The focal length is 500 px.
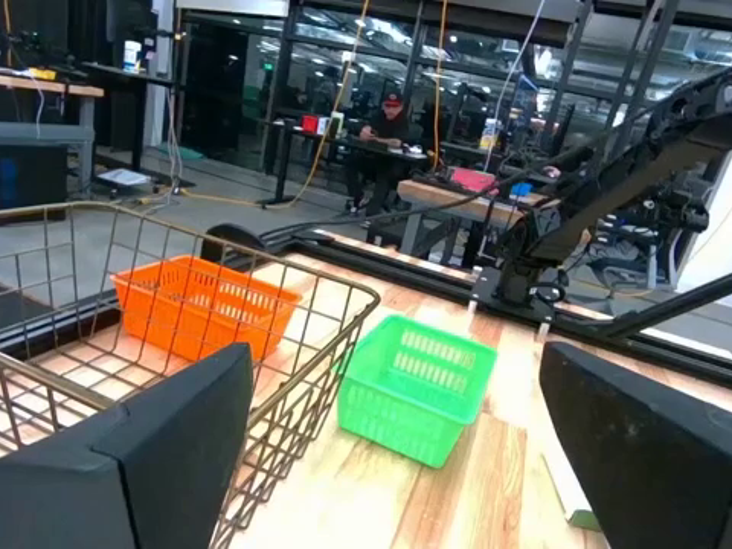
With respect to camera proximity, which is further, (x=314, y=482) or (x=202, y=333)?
(x=202, y=333)

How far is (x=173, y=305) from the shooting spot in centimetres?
44.4

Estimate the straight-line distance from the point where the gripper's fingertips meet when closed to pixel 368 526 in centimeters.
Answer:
24.6

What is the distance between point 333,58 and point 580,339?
3.63 m

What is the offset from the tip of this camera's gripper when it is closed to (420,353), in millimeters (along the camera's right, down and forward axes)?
(46, 59, 388)

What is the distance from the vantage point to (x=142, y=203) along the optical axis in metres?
3.27

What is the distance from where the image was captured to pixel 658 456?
72mm

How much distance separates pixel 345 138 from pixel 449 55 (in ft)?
3.28

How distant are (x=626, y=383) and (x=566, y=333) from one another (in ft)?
2.28

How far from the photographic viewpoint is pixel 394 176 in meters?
3.30

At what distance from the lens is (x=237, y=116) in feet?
13.81

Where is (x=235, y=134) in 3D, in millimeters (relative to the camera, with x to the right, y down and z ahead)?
(-1132, -1210, 4271)

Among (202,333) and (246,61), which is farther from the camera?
(246,61)

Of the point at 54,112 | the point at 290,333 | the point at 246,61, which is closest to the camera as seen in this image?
the point at 290,333

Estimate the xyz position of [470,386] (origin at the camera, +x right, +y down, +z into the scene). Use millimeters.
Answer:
(99, 106, 468)

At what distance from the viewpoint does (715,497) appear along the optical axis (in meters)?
0.06

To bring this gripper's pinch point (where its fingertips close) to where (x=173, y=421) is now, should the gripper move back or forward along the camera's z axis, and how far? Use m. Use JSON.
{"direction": "back", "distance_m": 0.040}

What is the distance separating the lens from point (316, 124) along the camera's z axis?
3.54m

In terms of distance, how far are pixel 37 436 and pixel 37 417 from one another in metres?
0.01

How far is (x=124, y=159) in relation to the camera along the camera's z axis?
159.10 inches

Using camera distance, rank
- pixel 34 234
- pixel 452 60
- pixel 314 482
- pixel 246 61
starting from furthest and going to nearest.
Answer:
pixel 246 61
pixel 452 60
pixel 34 234
pixel 314 482

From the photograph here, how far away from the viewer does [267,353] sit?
48.5cm

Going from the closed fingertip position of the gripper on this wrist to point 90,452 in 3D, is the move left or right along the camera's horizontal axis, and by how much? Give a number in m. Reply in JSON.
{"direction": "left", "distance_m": 0.042}

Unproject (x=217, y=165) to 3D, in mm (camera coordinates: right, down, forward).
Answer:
(-1309, -959, 4329)

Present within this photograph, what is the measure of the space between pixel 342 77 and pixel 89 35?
1.77m

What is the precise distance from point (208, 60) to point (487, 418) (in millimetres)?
4384

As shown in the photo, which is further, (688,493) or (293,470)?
(293,470)
